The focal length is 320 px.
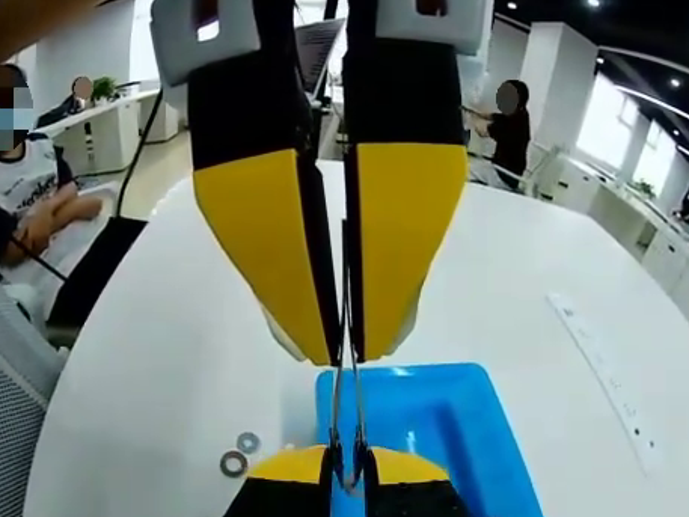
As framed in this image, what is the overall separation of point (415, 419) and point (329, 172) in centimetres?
53.2

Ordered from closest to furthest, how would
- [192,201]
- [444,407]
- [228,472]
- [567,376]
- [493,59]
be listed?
[228,472]
[444,407]
[567,376]
[192,201]
[493,59]

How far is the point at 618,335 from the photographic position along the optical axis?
343mm

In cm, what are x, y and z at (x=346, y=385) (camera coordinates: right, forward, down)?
(0.1, 18.8, 7.9)

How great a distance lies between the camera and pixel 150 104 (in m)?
3.11

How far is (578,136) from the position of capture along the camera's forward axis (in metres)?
3.35

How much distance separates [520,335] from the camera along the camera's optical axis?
0.32 metres

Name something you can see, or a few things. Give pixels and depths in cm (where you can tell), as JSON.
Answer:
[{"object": "blue container", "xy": [457, 451], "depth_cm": 19.3}, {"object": "thin metal tweezers", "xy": [347, 373]}]

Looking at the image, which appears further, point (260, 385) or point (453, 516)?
point (260, 385)

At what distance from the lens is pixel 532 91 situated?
3.23m

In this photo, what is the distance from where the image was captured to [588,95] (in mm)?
2987

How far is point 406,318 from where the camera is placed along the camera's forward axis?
0.219 feet

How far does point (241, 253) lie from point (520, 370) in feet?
1.03

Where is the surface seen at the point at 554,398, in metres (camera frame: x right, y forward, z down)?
(0.211, 0.245, 0.133)

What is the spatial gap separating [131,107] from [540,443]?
3832 mm

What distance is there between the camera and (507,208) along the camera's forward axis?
0.66m

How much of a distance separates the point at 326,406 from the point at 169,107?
440.7cm

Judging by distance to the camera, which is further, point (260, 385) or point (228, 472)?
point (260, 385)
